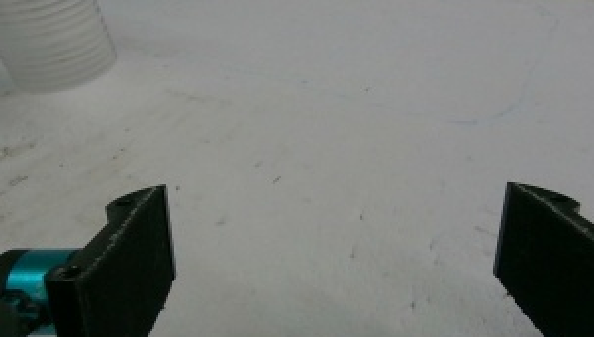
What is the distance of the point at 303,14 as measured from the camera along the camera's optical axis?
34.3 centimetres

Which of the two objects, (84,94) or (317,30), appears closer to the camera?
(84,94)

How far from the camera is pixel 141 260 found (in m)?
0.084

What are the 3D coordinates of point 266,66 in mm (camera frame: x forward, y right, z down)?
(277, -20, -65)

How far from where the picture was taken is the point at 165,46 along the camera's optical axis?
31.7 cm

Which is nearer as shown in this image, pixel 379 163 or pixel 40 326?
pixel 40 326

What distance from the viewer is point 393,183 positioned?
0.183 meters

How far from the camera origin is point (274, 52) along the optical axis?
29.2 cm

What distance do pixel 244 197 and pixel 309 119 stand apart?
0.064 meters

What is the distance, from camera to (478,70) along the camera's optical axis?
0.829 feet

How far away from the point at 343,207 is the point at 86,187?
11.8 cm

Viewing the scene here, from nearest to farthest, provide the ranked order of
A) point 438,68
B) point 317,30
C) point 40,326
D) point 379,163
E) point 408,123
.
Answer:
point 40,326, point 379,163, point 408,123, point 438,68, point 317,30

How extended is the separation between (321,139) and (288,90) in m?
0.053

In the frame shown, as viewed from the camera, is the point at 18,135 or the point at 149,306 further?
the point at 18,135

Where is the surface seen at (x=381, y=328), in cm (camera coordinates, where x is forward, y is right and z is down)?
(13.2, 2.6, 5.0)

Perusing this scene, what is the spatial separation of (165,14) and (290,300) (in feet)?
1.009

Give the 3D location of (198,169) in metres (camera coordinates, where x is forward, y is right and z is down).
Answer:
(0.201, -0.046, 0.001)

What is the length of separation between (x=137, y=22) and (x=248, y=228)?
26.6cm

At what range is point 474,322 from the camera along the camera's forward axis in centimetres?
13.1

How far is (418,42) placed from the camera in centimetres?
28.7

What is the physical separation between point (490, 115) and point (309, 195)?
4.10 inches

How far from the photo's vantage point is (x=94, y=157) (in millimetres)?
214

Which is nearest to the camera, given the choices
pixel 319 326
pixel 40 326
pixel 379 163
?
pixel 40 326
